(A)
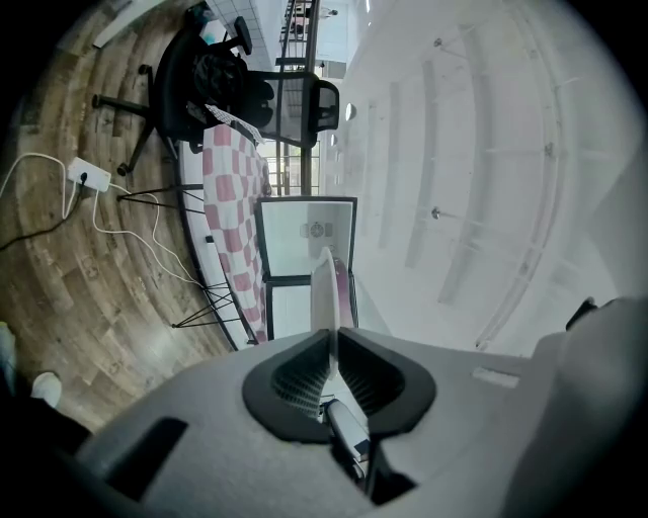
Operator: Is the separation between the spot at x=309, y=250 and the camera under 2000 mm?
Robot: Yes.
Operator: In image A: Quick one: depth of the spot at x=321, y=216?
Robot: The spot at x=321, y=216 sits about 936 mm away.
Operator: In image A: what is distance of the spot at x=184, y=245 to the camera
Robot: I'd estimate 1005 mm.
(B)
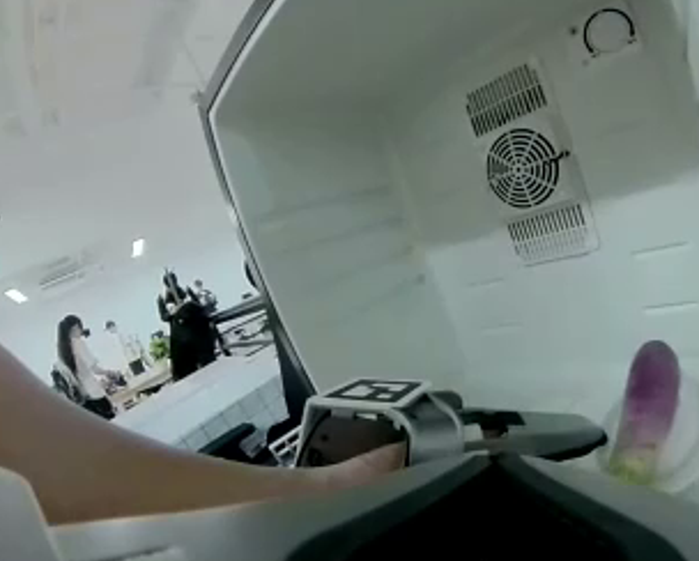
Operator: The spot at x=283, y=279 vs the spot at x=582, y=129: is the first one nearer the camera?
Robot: No.
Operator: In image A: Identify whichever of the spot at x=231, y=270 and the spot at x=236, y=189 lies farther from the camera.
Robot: The more distant is the spot at x=231, y=270.
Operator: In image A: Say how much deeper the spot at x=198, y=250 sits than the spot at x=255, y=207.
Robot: Looks like 391 mm.
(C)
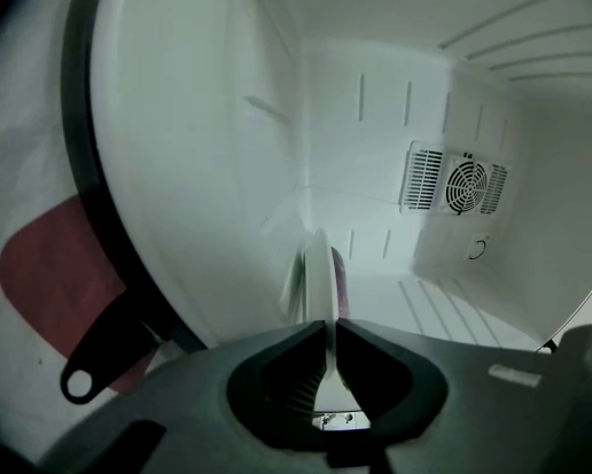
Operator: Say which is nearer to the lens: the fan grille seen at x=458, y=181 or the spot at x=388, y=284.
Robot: The nearer one is the fan grille seen at x=458, y=181.
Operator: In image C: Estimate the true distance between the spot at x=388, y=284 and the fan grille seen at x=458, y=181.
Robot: Around 214 mm, point to point.
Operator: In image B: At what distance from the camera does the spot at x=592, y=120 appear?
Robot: Maybe 252 mm.
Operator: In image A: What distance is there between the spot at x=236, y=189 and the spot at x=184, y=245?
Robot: I get 1021 mm.
